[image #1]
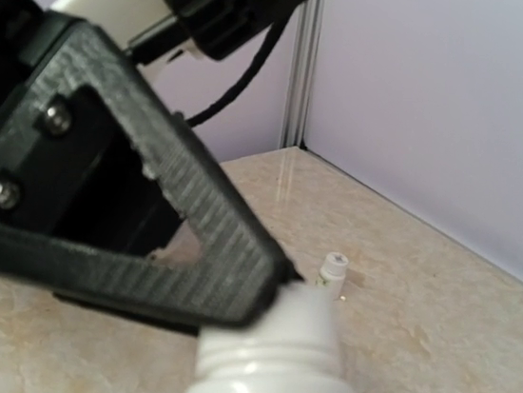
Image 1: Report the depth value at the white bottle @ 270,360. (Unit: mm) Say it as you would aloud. eighty millimetres
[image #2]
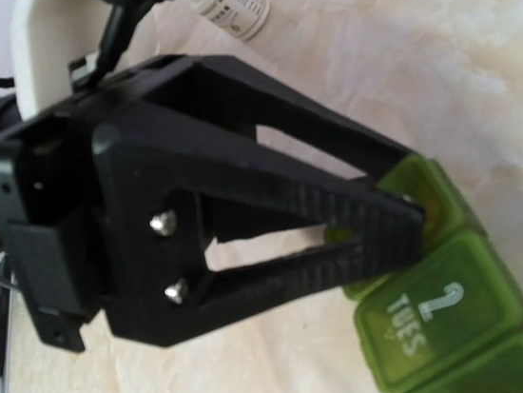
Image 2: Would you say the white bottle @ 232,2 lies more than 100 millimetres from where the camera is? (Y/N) Y
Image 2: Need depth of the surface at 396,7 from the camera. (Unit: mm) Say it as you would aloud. two hundred three millimetres
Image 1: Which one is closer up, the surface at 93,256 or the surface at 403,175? the surface at 93,256
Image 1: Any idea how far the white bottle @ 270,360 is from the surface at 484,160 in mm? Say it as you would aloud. six hundred sixty-two millimetres
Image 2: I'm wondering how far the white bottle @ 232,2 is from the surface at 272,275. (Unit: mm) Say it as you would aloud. two hundred seven millimetres
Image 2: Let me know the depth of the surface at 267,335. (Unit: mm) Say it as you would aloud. one hundred eighty-six millimetres
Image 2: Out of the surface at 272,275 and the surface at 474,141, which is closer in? the surface at 272,275
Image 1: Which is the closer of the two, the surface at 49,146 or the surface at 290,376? the surface at 290,376
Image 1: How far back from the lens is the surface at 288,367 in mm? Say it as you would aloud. seventy-nine millimetres
